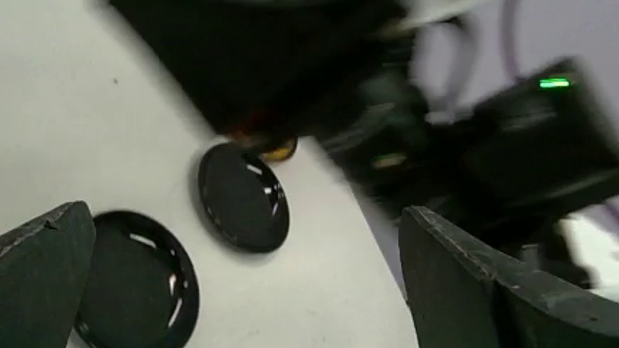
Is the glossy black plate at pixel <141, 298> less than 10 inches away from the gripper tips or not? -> Nope
